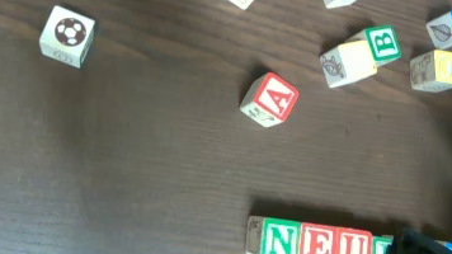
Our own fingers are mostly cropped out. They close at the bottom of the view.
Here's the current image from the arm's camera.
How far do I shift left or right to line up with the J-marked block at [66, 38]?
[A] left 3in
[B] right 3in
A

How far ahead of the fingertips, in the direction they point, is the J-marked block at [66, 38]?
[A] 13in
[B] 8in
B

